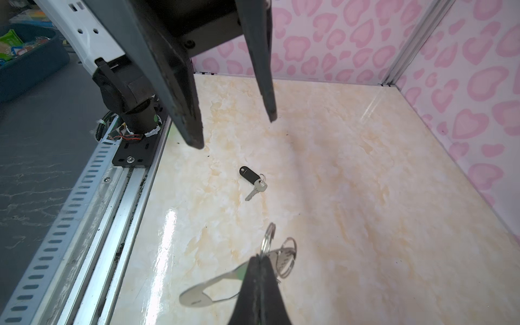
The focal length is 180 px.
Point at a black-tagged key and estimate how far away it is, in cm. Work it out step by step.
Location: (248, 174)
Opposite edges: (240, 167), (256, 180)
Size in pixels = sqrt((256 - 240)^2 + (180 - 167)^2) = 21 px
Real size ≈ 4.2 cm
Distance from the camera = focal length * real size / size in pixels = 180 * 4.2 / 21 = 36.0 cm
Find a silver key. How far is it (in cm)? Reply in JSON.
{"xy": [260, 185], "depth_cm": 36.7}
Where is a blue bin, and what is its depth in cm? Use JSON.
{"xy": [47, 61], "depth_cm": 46.9}
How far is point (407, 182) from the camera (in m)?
0.41
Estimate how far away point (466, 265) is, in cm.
32.0
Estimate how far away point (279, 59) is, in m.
0.63
